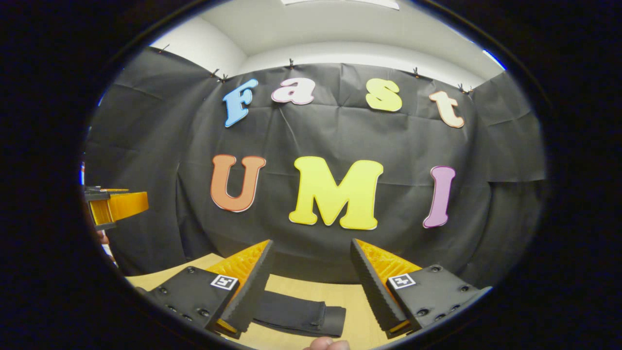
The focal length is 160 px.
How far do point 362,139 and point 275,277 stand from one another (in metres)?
0.802

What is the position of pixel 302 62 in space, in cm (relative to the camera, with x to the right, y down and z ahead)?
(-6.6, -83.5, 71.8)

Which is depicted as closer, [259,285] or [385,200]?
[259,285]

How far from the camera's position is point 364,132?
0.599 metres

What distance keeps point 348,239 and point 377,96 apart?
0.758m

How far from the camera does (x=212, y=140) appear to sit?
680mm

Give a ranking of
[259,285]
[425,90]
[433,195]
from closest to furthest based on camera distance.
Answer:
[259,285] < [433,195] < [425,90]

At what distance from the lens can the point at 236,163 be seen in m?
0.638

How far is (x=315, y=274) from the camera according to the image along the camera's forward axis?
55.3cm

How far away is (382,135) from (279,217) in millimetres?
571

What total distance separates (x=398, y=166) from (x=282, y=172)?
1.528 ft

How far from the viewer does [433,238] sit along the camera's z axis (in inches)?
19.15

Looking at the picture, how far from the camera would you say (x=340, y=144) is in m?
0.601

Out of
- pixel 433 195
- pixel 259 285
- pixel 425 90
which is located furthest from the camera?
pixel 425 90

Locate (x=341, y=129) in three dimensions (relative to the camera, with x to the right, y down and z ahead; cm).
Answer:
(12.4, -24.0, 61.6)

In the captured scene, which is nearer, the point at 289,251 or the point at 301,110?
the point at 289,251

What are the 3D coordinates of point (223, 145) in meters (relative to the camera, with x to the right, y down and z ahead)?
(-0.446, -0.191, 0.669)

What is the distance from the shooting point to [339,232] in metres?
0.546

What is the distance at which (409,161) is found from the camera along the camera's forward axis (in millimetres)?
544

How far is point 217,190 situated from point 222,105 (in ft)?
1.854

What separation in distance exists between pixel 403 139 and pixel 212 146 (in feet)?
3.015

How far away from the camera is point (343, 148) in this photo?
0.596m
